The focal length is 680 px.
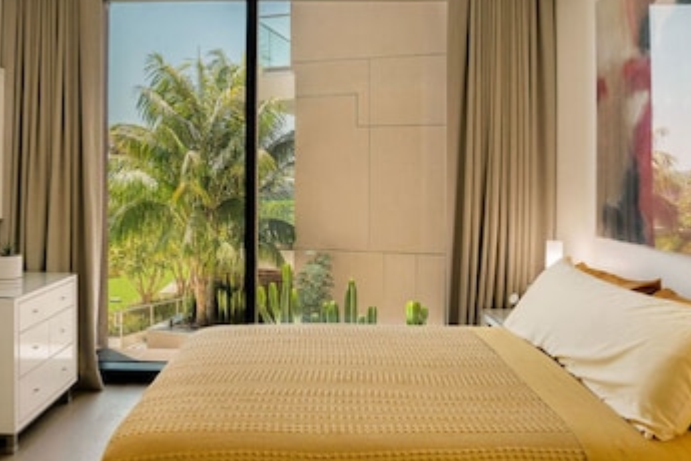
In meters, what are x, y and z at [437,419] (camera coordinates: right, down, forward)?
(0.25, 0.52, 1.95)

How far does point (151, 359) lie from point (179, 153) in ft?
4.63

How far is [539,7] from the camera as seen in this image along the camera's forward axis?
415cm

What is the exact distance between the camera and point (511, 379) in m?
2.36

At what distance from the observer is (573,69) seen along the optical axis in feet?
12.9

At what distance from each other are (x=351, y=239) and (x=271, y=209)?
0.59 metres

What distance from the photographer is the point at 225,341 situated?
275 centimetres

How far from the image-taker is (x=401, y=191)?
4604 mm

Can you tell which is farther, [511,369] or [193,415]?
[511,369]

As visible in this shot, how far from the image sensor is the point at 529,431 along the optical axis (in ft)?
6.20

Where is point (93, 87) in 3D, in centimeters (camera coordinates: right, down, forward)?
(-154, -88, 402)

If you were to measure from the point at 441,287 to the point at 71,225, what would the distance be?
239 centimetres

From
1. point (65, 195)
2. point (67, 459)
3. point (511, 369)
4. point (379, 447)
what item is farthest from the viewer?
point (65, 195)

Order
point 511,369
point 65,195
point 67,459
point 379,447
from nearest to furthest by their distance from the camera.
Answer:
point 379,447, point 511,369, point 67,459, point 65,195

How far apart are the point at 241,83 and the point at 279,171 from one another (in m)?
0.65

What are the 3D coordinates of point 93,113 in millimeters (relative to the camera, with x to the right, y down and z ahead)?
(-1542, -716, 4024)

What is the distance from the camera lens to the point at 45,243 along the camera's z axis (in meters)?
4.06

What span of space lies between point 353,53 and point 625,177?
6.73 feet

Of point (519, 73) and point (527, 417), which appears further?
point (519, 73)

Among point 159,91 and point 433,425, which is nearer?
point 433,425

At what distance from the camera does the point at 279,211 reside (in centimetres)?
465

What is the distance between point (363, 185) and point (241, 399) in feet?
9.05

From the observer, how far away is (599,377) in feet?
7.41
